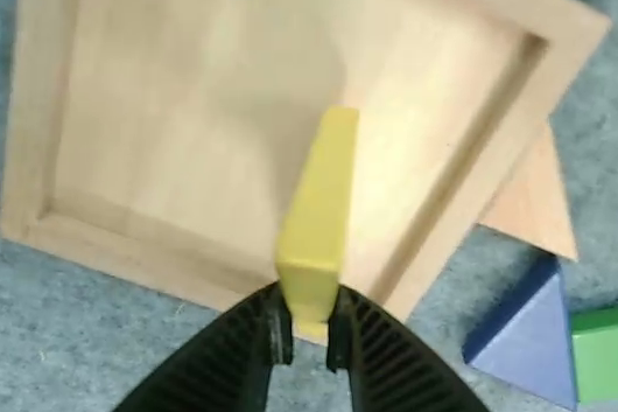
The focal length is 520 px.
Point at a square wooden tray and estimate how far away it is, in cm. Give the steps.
Position in the image: (166, 71)
Edge pixels: (11, 97), (548, 128)
Size in pixels = sqrt((548 - 11)**2 + (128 - 97)**2) = 538 px
Real size ~ 13.3 cm
Distance from the camera = focal length * real size / size in pixels = 520 * 13.3 / 538 = 12.9 cm
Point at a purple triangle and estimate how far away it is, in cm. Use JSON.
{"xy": [527, 334], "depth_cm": 16.8}
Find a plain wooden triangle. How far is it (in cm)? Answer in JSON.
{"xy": [539, 204], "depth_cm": 14.2}
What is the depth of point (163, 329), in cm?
18.3
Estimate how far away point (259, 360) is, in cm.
9.8
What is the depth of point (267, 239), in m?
0.160
